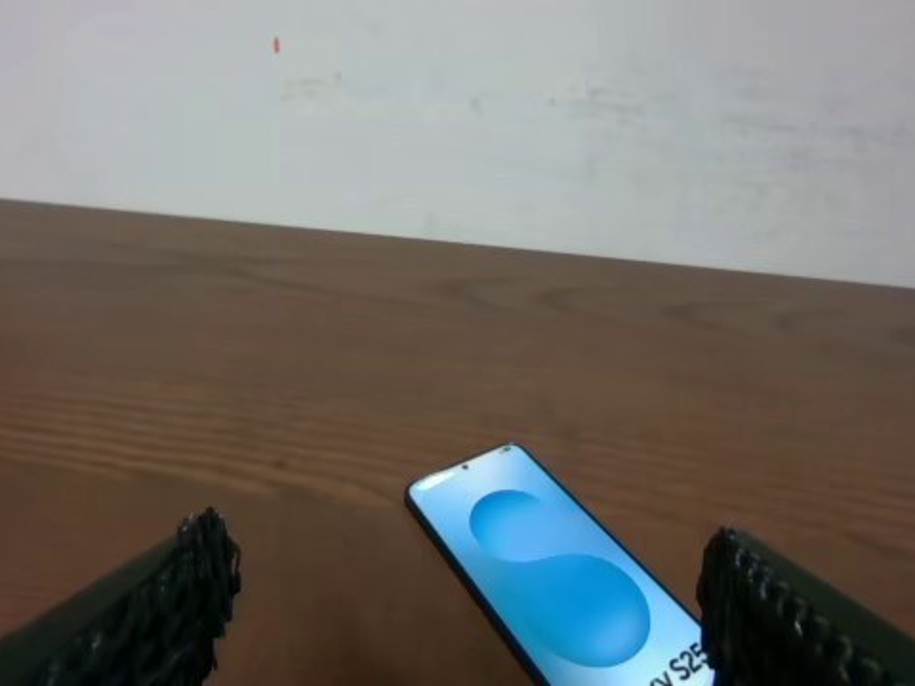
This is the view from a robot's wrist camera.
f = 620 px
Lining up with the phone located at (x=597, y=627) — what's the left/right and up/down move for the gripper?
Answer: 5.5 cm to the right and 14.9 cm down
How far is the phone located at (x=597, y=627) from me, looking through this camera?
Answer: 25.9 cm
